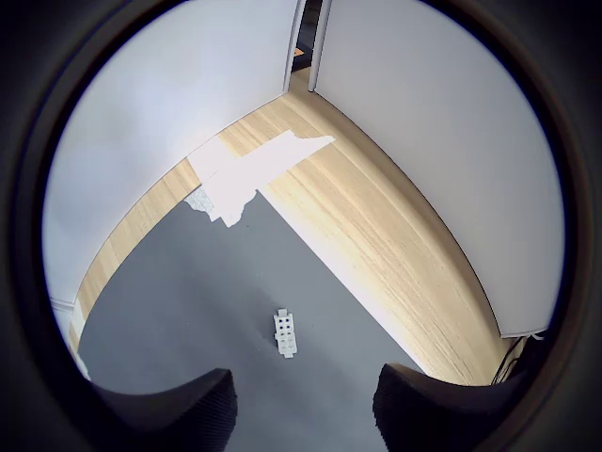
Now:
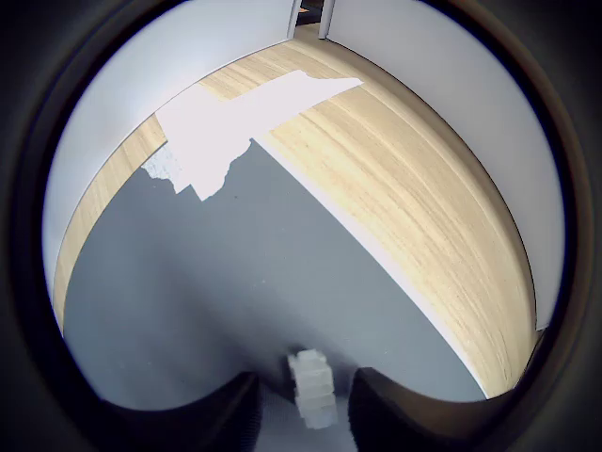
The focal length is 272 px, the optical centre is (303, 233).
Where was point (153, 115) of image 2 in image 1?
[186, 159]
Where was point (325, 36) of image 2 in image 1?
[313, 88]
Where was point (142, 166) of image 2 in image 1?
[184, 199]
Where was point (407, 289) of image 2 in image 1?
[345, 283]
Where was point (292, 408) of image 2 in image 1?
[274, 350]
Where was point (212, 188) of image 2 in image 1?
[233, 220]
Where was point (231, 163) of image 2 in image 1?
[245, 205]
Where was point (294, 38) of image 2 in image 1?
[289, 91]
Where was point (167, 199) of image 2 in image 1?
[204, 225]
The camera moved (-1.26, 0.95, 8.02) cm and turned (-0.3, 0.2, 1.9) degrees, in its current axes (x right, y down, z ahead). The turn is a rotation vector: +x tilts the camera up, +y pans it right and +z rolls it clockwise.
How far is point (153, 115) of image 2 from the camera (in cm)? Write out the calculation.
In image 1: (186, 159)
Lens distortion: too large to triangulate
Depth ≈ 10.8 cm
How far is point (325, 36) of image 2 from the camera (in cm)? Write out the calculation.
In image 1: (313, 88)
Lens distortion: too large to triangulate
Depth ≈ 13.5 cm
